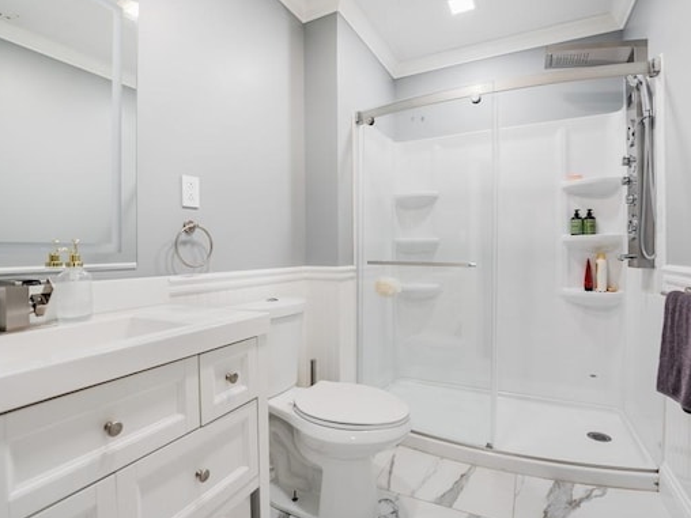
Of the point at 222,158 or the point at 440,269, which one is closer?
the point at 222,158

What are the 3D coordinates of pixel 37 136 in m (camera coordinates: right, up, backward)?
(-0.88, 0.35, -1.07)

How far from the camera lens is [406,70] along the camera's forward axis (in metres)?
2.83

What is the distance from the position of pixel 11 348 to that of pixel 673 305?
1967 millimetres

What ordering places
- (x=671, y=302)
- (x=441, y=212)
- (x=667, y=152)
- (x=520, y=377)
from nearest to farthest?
(x=671, y=302) < (x=667, y=152) < (x=441, y=212) < (x=520, y=377)

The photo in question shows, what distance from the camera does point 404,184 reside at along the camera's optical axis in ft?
7.31

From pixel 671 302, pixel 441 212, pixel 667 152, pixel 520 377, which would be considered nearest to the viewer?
pixel 671 302

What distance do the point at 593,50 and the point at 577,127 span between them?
24.1 inches

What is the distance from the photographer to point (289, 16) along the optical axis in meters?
2.01

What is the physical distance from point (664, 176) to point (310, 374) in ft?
6.36

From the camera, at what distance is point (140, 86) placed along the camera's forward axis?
130 cm

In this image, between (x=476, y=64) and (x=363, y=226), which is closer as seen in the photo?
(x=363, y=226)

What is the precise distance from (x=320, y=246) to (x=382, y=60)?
1.50 metres

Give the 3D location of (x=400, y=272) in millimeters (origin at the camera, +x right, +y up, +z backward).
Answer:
(335, -80, -2206)

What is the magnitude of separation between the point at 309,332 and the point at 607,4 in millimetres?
2597

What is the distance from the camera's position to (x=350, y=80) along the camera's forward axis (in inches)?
85.8

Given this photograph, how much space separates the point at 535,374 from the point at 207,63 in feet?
8.51

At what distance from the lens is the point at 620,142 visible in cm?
213

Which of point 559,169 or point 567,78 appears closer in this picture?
point 567,78

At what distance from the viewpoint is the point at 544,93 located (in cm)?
229

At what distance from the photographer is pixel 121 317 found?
1132 mm

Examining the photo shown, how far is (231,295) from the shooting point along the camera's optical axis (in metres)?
1.63

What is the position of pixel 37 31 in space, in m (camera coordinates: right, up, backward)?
(-0.88, 0.65, -1.08)
